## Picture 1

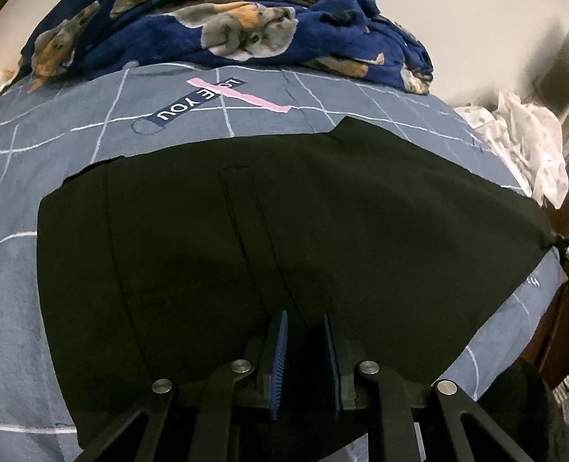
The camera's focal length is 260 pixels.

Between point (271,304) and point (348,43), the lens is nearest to point (271,304).
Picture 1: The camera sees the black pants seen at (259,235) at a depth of 14.5 cm.
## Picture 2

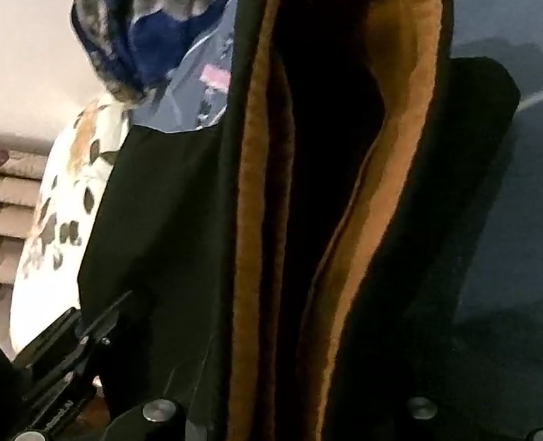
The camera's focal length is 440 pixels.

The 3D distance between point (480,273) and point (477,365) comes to 2.9 cm.
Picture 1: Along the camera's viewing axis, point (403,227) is 18.6 cm out.
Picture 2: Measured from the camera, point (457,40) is 14.5 cm away.
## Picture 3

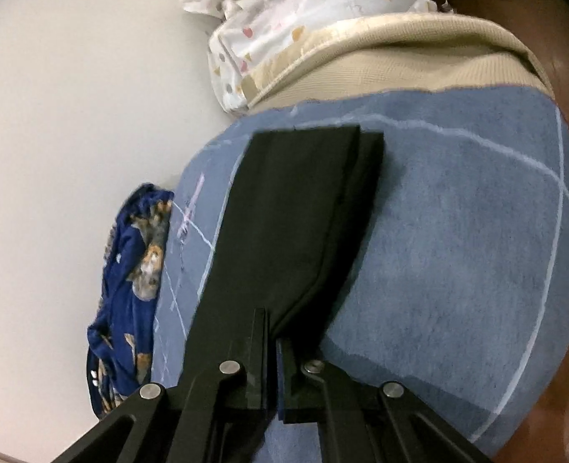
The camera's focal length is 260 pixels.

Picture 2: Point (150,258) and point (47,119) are 96.5 cm apart.
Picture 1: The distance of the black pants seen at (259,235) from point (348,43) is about 39.7 cm.
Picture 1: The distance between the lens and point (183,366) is 9.9 cm.
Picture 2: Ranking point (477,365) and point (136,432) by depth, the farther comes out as point (477,365).
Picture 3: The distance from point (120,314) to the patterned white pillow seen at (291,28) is 68.6 cm.
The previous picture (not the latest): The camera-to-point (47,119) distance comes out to 101.5 cm.
